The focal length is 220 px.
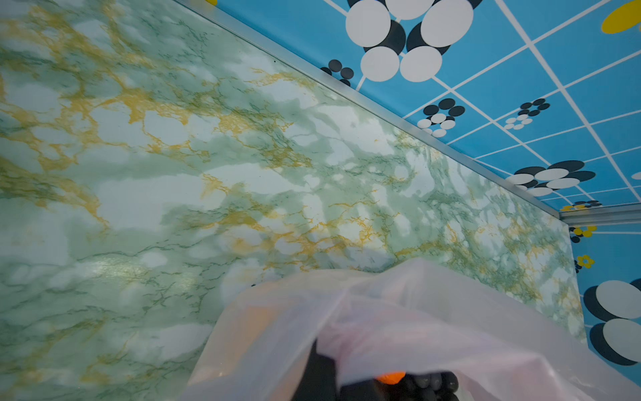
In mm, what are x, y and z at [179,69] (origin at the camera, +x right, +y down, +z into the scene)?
(-155, -114, 228)

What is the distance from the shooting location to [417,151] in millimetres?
379

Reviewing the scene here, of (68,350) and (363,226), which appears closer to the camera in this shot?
(68,350)

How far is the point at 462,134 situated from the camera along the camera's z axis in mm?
432

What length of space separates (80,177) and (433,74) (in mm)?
404

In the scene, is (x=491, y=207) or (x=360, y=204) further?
(x=491, y=207)

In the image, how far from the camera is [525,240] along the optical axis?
0.49 meters

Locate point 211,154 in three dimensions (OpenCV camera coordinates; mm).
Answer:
(-121, -33, 227)

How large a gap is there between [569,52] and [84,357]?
0.54 metres

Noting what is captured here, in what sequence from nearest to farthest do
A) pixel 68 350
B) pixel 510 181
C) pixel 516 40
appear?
pixel 68 350 < pixel 516 40 < pixel 510 181

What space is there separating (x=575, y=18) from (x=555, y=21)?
1.7 centimetres

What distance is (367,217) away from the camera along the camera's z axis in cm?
30.3

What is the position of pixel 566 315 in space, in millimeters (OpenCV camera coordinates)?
(541, 275, 515)

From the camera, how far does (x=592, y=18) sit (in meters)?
0.23

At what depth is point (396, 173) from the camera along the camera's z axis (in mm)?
345

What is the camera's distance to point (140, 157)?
7.82 inches

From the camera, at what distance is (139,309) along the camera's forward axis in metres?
0.18

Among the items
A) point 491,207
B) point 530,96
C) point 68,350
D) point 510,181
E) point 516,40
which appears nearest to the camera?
point 68,350

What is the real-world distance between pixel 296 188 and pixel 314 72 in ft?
0.55

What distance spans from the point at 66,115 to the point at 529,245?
29.51 inches

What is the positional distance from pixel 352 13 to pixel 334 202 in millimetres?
211

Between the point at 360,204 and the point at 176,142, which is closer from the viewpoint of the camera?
the point at 176,142

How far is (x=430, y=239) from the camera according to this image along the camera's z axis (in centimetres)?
35.2
